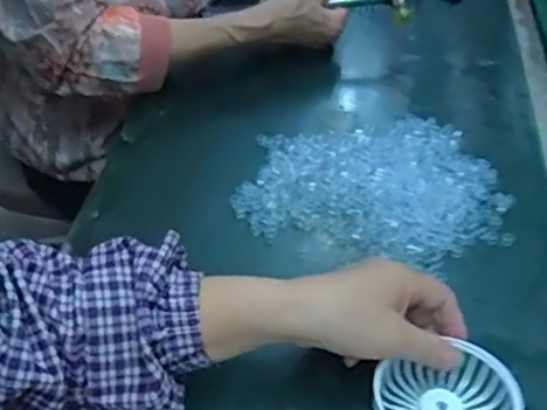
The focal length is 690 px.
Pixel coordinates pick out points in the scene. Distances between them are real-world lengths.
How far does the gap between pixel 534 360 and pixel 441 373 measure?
79 mm

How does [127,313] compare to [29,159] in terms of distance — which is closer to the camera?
[127,313]

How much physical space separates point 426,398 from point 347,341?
0.076 metres

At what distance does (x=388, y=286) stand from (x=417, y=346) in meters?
0.044

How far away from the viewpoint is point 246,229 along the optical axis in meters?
0.592

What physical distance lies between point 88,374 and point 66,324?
0.033 m

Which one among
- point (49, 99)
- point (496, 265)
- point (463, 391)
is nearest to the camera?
point (463, 391)

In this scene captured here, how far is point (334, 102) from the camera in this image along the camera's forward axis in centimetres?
76.1

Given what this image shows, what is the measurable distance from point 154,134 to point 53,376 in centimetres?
38.8

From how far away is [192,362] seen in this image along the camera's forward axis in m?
0.430

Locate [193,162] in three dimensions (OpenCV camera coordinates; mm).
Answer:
(-87, -45, 731)

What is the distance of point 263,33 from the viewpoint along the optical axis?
2.422ft

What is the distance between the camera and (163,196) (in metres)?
0.731

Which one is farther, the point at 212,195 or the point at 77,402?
the point at 212,195

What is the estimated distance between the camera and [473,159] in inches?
25.62

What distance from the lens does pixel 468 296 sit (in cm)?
55.3

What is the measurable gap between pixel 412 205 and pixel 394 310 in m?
0.171

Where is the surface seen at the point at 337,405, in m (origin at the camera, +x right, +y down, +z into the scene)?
(0.042, 0.136, 0.466)

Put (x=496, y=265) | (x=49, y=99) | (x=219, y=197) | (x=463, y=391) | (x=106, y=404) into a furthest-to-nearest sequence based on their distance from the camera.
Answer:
(x=49, y=99), (x=219, y=197), (x=496, y=265), (x=463, y=391), (x=106, y=404)

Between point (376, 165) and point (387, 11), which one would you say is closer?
point (376, 165)

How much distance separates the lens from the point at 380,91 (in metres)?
0.774

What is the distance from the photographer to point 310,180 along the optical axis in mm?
629

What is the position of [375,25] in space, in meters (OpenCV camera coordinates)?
(0.125, -0.222, 0.859)
